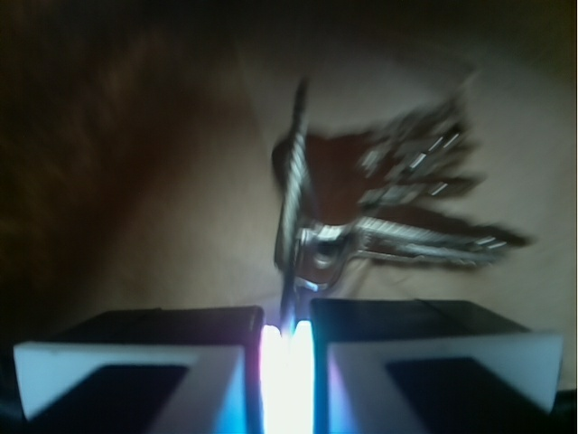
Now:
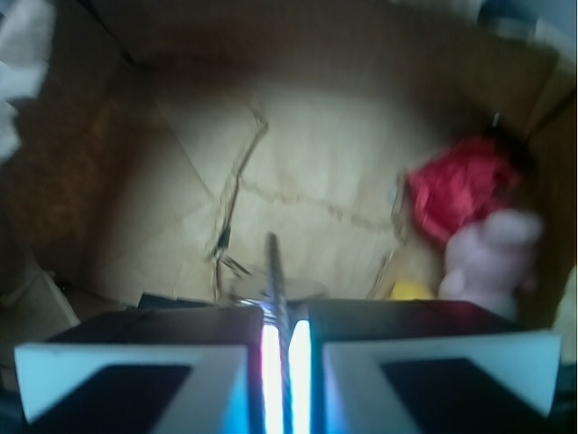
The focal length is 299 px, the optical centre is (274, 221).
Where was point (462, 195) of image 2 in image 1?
out of view
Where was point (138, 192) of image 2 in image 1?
[154, 223]
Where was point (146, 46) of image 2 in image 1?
out of view
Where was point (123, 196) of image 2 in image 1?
[124, 224]
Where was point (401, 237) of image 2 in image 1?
out of view
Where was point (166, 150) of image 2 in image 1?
[228, 152]
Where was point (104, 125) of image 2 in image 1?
[126, 81]
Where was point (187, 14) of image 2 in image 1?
out of view
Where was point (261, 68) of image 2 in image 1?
[462, 24]
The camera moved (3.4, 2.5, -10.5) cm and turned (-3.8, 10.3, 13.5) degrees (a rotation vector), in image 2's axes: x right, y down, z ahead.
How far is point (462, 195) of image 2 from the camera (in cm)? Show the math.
Same point in image 1: out of view, so can't triangulate
Depth by eye ≈ 15.4 cm
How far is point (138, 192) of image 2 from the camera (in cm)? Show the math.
Same point in image 1: (154, 223)
Lens distortion: small
Without the rotation = (154, 223) rotated by (3.8, -10.3, -13.5) degrees = (89, 240)
Parallax in x = 89 - 138 = -49 px
Pixels from centre = 89 - 274 = -185 px
Depth = (focal length * move right - pixels from centre * move ahead) / parallax = (299 * 3.4 - (-185) * (-10.5)) / (-49) = (1016.6 - 1942.5) / (-49) = -925.9 / (-49) = 18.9 cm
